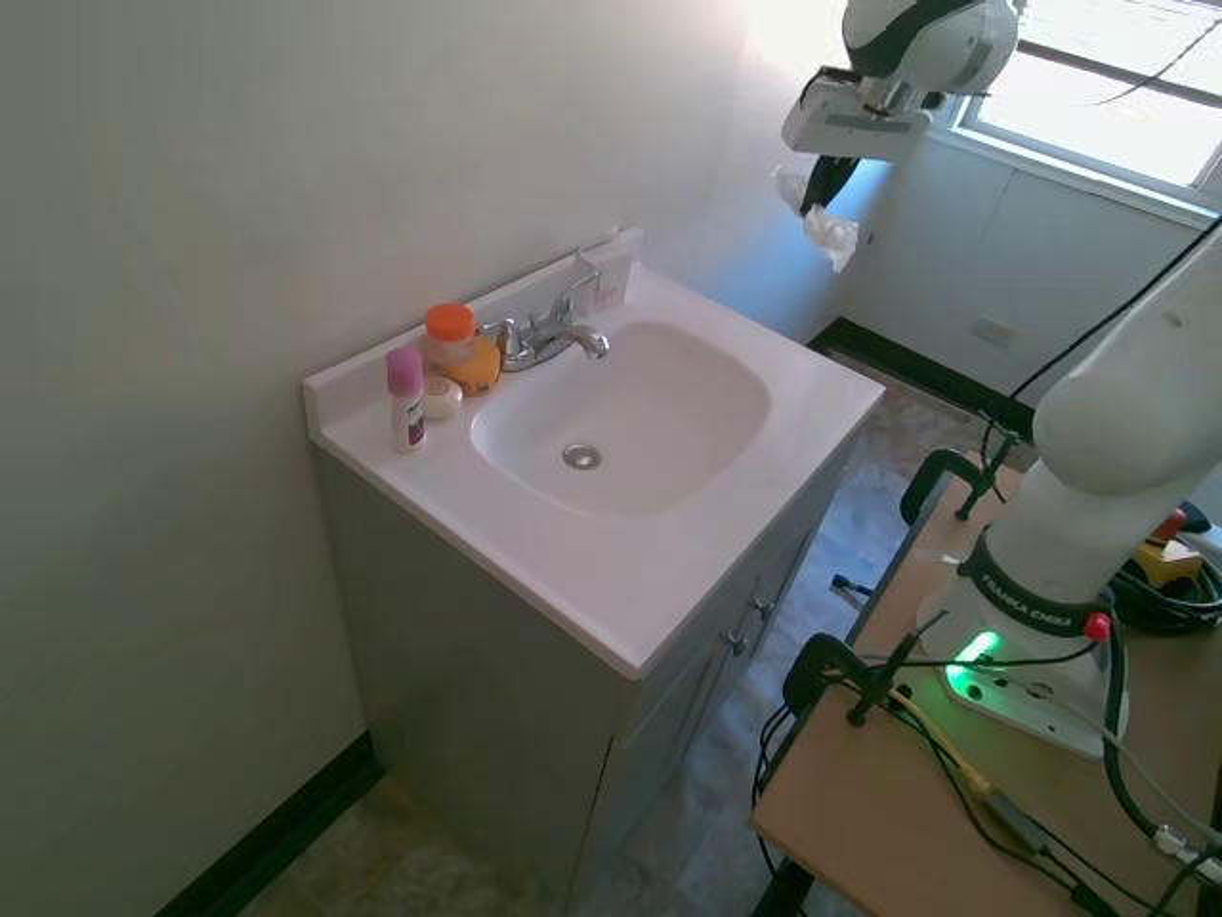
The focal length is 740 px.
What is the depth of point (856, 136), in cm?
92.4
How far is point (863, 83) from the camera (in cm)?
86.3
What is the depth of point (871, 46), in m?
0.73
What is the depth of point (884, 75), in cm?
75.6
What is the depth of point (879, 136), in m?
0.94
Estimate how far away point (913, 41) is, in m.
0.71
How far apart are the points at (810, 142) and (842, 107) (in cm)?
5.0
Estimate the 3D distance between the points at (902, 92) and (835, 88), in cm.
7.6
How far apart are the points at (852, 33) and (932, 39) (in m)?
0.08
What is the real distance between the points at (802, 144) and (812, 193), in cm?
10.3
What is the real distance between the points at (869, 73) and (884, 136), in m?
0.21
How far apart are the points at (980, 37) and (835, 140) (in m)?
0.20
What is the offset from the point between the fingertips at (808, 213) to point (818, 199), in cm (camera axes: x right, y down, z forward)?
0.5, -0.9, -2.8
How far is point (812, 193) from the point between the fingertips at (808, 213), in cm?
3.3
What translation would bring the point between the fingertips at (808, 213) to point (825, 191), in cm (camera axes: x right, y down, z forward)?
1.4, -1.7, -3.3
